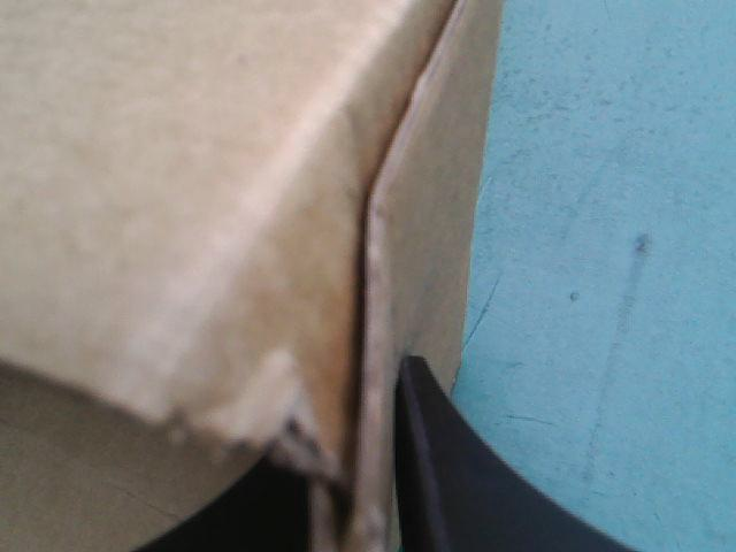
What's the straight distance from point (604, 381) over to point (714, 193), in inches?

The actual distance between point (604, 381) and point (714, 193) is close to 3.9 in.

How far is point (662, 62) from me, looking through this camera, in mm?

Seen from the camera, point (662, 62) lies at a depth of 280 mm.

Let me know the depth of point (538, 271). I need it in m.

The distance between the lens and point (538, 271) is 0.249 m.

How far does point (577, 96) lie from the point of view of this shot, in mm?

The depth of point (577, 96) is 280 mm.

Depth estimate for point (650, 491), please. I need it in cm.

The z-distance from the camera to point (650, 491) is 21.1 cm.

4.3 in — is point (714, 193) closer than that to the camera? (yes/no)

no

